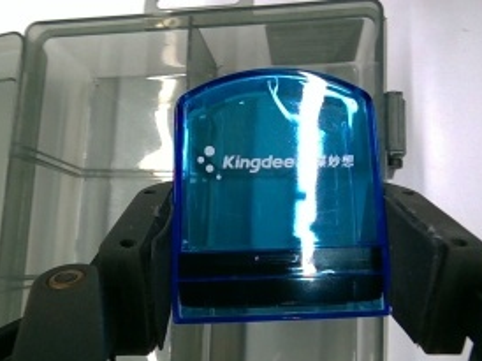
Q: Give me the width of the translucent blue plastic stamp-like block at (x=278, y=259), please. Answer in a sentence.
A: The translucent blue plastic stamp-like block at (x=278, y=259) is roughly 4.6 centimeters across.
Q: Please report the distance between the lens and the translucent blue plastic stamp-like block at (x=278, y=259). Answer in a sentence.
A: The translucent blue plastic stamp-like block at (x=278, y=259) sits 8.2 centimeters from the camera.
